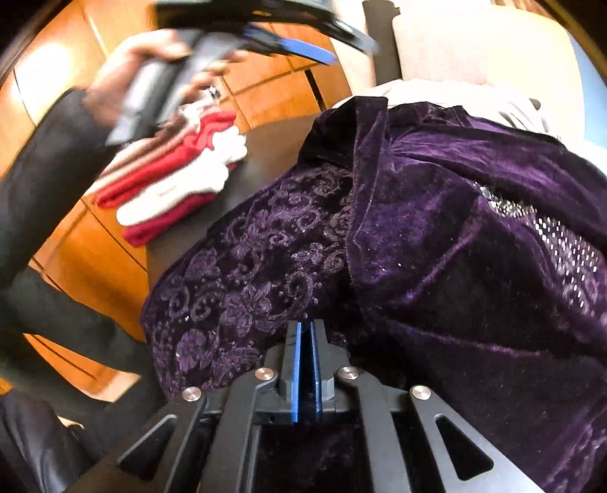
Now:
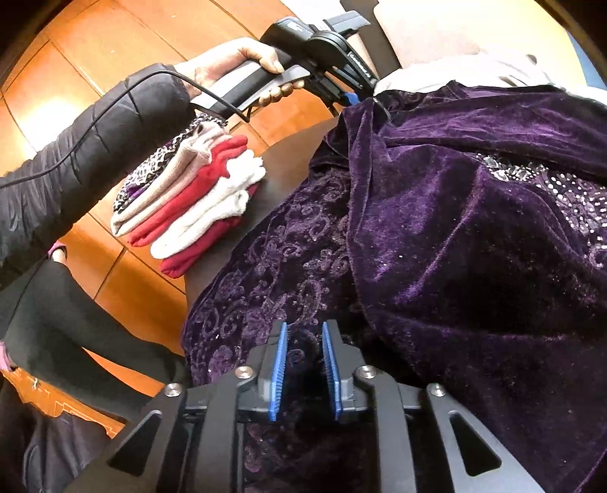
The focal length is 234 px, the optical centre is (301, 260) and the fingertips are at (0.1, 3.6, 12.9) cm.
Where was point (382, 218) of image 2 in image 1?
[380, 223]
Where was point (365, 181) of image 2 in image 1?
[371, 186]
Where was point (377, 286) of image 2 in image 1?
[375, 289]
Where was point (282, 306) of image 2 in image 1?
[266, 295]
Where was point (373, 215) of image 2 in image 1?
[370, 219]
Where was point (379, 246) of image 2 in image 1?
[376, 250]
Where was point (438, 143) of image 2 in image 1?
[441, 165]
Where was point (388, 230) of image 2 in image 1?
[386, 236]
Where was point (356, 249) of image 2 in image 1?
[354, 250]
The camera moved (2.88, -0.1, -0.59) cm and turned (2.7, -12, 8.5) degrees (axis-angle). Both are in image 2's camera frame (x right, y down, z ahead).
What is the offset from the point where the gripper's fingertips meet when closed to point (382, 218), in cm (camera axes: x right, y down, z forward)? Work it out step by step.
Match in image 1: (380, 223)
Lens distortion: small
Corrected for the turn = (380, 223) rotated by (-2.7, 12, -8.5) degrees = (432, 215)
Disparity in x = 432 - 382 = 50 px
Pixels from centre = 432 - 301 = 131 px
Depth = (focal length × move right - pixels from centre × move ahead) / disparity = (234 × 2.88 - 131 × (-0.59)) / 50 = (673.92 - (-77.29)) / 50 = 751.21 / 50 = 15.0 cm
Right of the camera ≈ 5.5 cm
Down from the camera ≈ -2.9 cm
Offset = (right, down, depth) - fingertips = (5.5, -2.9, 15.0) - (0.1, 3.6, 12.9) = (5.4, -6.5, 2.1) cm
Between the fingers? no
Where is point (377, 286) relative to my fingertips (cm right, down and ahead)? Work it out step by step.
Match in image 1: (375, 289)
Lens distortion: small
Corrected for the turn = (375, 289) rotated by (-2.7, 12, -8.5) degrees = (439, 287)
Disparity in x = 439 - 377 = 62 px
Pixels from centre = 439 - 301 = 138 px
Depth = (focal length × move right - pixels from centre × move ahead) / disparity = (234 × 2.88 - 138 × (-0.59)) / 62 = (673.92 - (-81.42)) / 62 = 755.34 / 62 = 12.2 cm
Right of the camera = (x - centre x) × depth / focal length = (377 - 301) × 12.2 / 234 = 4.0 cm
Down from the camera = (y - centre y) × depth / focal length = (286 - 260) × 12.2 / 234 = 1.4 cm
Offset = (right, down, depth) - fingertips = (4.0, 1.4, 12.2) - (0.1, 3.6, 12.9) = (3.9, -2.2, -0.7) cm
Between the fingers? no
